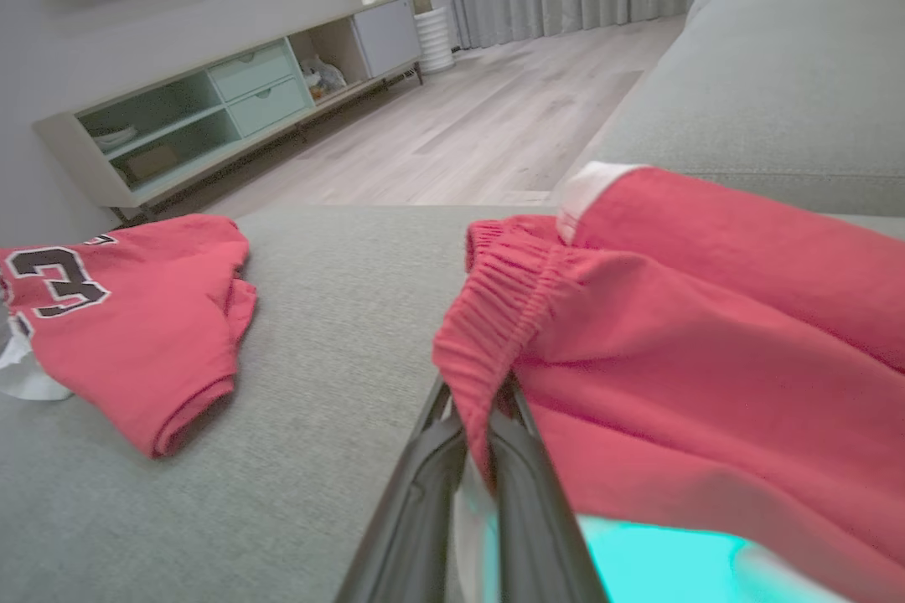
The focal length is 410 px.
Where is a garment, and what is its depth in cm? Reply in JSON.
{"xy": [129, 302], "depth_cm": 26.7}
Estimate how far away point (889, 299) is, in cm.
11.9
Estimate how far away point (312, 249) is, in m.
0.349
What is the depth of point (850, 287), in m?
0.124
